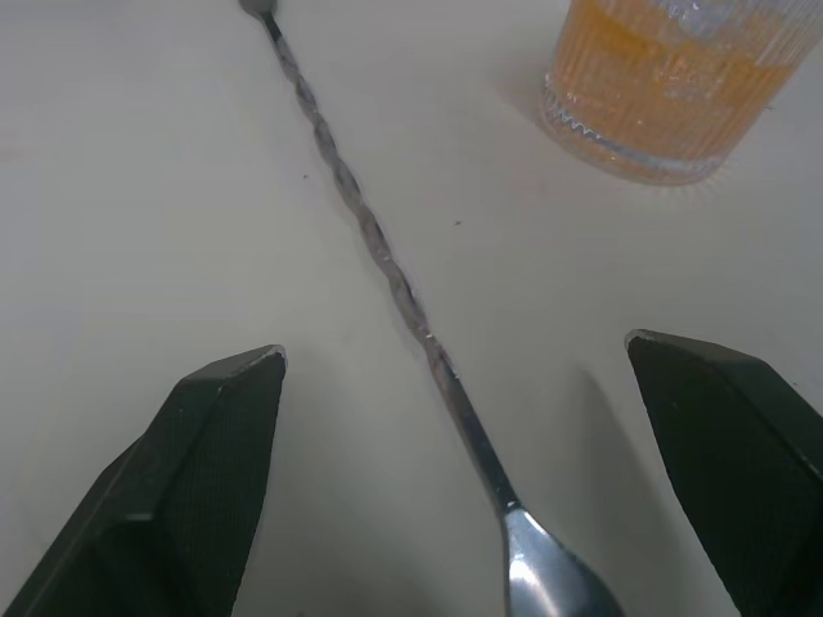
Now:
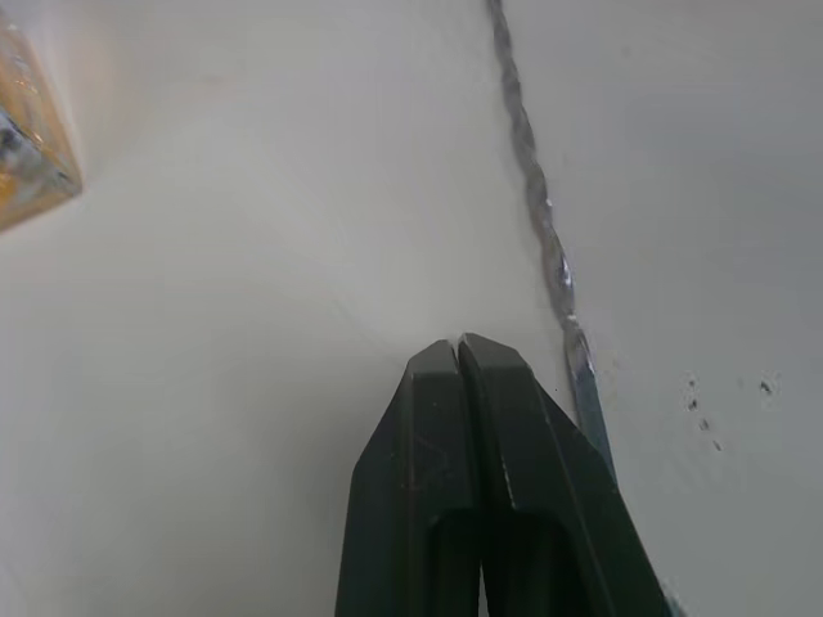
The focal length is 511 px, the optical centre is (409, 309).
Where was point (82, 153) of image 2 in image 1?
out of view
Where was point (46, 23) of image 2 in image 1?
out of view
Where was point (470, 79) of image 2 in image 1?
[300, 206]
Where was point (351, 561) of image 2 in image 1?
on the gripper
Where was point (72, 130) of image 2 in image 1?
out of view
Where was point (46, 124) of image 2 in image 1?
out of view
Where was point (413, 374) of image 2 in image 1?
on the gripper
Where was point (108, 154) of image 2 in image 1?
out of view
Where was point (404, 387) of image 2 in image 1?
on the gripper
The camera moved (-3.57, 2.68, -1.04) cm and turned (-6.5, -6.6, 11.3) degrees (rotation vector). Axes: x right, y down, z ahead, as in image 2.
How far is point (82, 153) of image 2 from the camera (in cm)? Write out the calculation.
Same point in image 1: out of view, so can't triangulate
Depth ≈ 14.5 cm
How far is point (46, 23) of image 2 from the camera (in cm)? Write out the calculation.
Same point in image 1: out of view, so can't triangulate
Depth ≈ 18.1 cm
